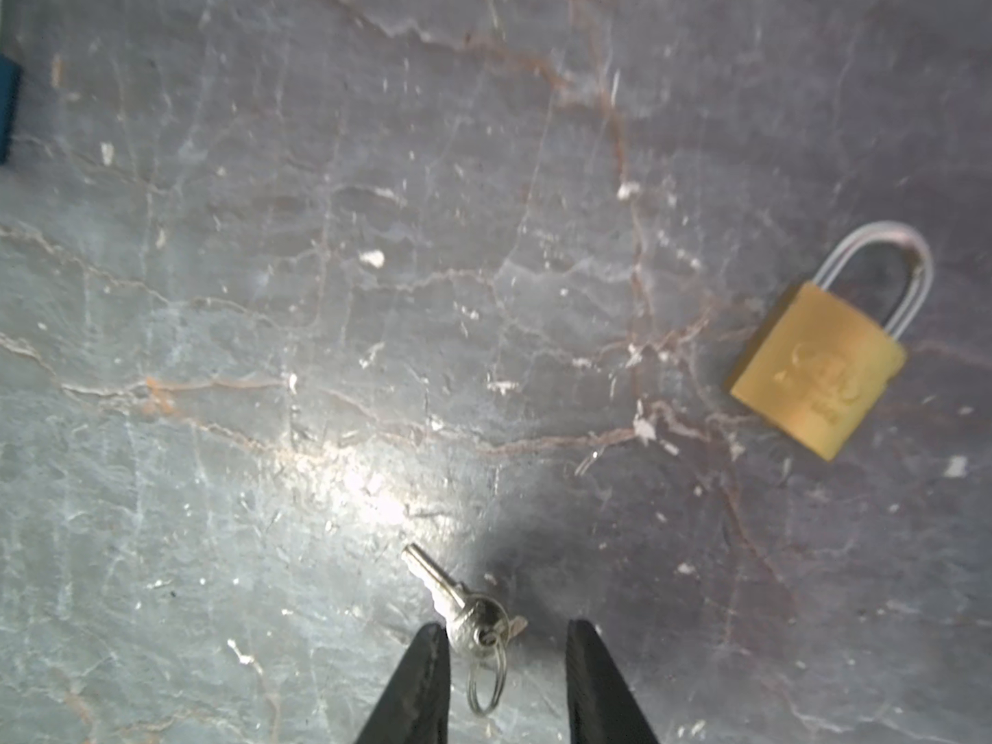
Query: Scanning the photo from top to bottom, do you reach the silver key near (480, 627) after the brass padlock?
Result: Yes
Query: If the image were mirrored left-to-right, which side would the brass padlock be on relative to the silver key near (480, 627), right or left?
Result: Left
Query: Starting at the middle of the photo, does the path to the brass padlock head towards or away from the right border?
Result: Towards
